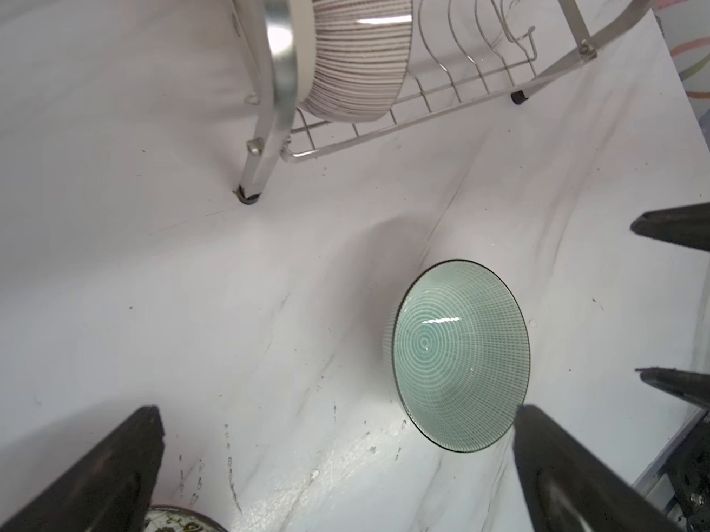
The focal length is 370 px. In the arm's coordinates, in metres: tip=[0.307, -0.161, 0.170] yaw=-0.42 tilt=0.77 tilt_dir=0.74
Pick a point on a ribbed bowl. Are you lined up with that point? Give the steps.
Ribbed bowl: pixel (353, 13)
Where the gripper would land if it went straight down: (246, 360)
Offset right in the picture ≈ 0.020 m
Offset up in the picture ≈ 0.146 m
Picture right, in the arm's axes = (cos(yaw), sin(yaw)) = (cos(-0.42), sin(-0.42)) = (0.913, -0.408)
Picture up, in the arm's axes = (-sin(yaw), cos(yaw)) = (0.408, 0.913)
Move = offset right × picture right + offset up × picture up = 0.020 × (0.913, -0.408) + 0.146 × (0.408, 0.913) = (0.078, 0.125) m
Goal = tip + move = (0.307, -0.161) + (0.078, 0.125) = (0.385, -0.036) m
Distance to move = √(0.078² + 0.125²) = 0.147 m
Lined up (within 0.02 m)? 0.147 ≥ 0.02, so no
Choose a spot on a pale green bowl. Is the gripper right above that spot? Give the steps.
Pale green bowl: pixel (460, 356)
Where the gripper would land if it went straight down: (246, 360)
Offset right in the picture ≈ 0.164 m
Offset up in the picture ≈ -0.004 m
Picture right, in the arm's axes = (cos(yaw), sin(yaw)) = (cos(-0.42), sin(-0.42)) = (0.913, -0.408)
Picture up, in the arm's axes = (-sin(yaw), cos(yaw)) = (0.408, 0.913)
Move = offset right × picture right + offset up × picture up = 0.164 × (0.913, -0.408) + (-0.004) × (0.408, 0.913) = (0.148, -0.071) m
Goal = tip + move = (0.307, -0.161) + (0.148, -0.071) = (0.455, -0.232) m
Distance to move = √(0.148² + (-0.071)²) = 0.164 m
Lined up (within 0.02 m)? 0.164 ≥ 0.02, so no
